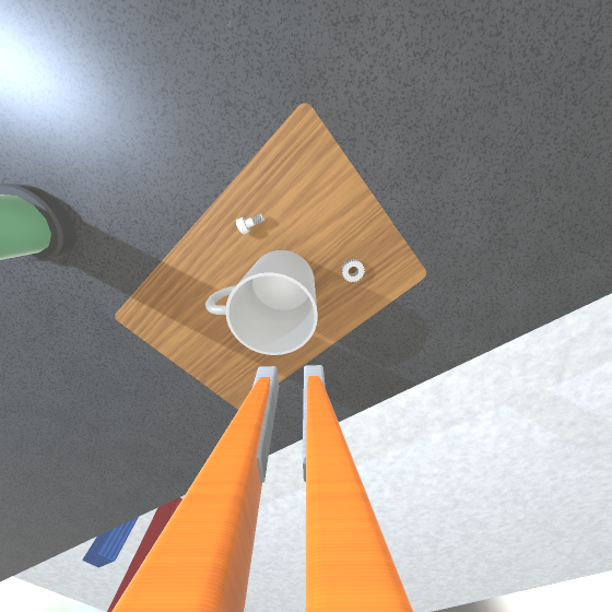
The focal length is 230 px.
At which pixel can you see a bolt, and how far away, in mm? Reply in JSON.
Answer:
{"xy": [248, 223], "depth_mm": 287}

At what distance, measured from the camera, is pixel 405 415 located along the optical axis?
1500 mm

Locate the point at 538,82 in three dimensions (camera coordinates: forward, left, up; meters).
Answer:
(0.244, -0.243, 0.234)

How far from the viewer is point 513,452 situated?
164.1 cm

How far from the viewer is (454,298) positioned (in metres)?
0.343

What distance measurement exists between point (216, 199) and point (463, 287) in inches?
14.05

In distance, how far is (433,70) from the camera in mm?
240

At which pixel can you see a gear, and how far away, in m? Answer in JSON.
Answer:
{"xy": [356, 273], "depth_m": 0.318}

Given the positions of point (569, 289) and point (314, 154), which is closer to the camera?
point (314, 154)

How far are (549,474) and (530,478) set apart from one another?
129mm

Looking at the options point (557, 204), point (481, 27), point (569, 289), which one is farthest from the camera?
point (569, 289)

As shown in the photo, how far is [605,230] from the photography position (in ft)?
0.994

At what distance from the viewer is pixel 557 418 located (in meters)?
1.503

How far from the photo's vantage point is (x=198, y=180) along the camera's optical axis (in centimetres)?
28.2

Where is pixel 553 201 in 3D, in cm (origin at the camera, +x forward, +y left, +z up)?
(29.0, -30.7, 13.0)

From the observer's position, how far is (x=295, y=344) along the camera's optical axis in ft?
0.819

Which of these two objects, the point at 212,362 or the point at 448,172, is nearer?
the point at 448,172

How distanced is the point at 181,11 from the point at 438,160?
300 millimetres

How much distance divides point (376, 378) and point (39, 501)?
0.841 metres

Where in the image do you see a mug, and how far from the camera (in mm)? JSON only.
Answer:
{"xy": [271, 304], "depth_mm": 342}
